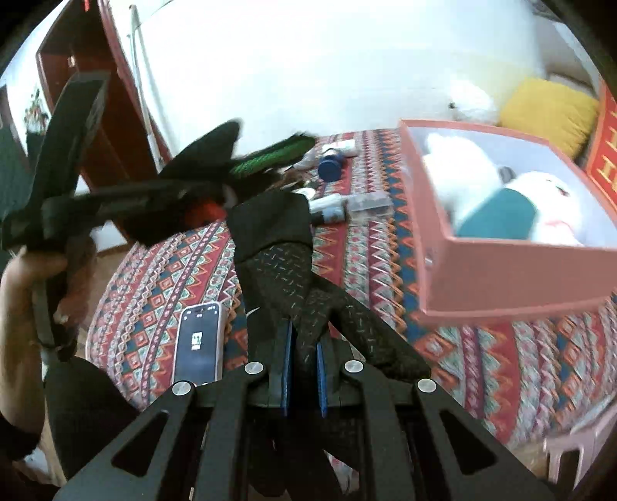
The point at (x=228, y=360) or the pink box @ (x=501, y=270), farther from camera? the point at (x=228, y=360)
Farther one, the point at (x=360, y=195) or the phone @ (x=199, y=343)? The point at (x=360, y=195) is the more distant one.
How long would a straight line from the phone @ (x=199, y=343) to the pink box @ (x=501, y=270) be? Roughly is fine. It's about 34 centimetres.
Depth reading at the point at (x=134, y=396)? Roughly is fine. 25 centimetres, roughly.
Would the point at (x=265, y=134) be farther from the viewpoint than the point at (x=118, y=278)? Yes.
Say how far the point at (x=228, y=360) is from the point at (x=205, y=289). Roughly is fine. Estimated: 14 centimetres.
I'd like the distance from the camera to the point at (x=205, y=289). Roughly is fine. I'd say 36 centimetres.
